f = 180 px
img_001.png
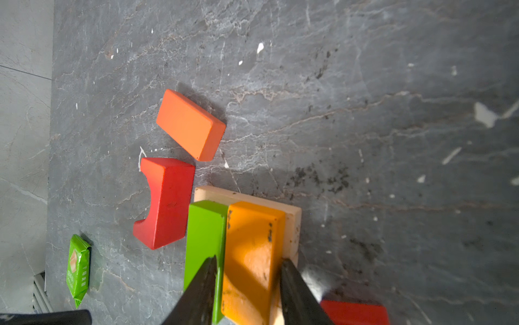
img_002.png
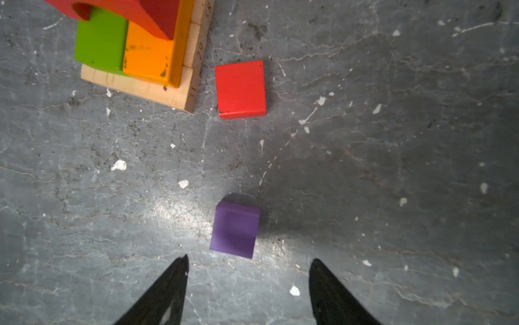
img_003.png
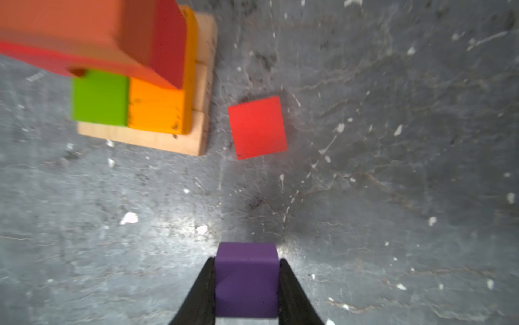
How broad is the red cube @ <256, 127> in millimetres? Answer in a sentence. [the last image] Measured across, the red cube @ <256, 127> comes to 30 mm.
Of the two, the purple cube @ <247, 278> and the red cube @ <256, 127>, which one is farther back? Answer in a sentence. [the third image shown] Of the pair the purple cube @ <247, 278> and the red cube @ <256, 127>, the one farther out is the red cube.
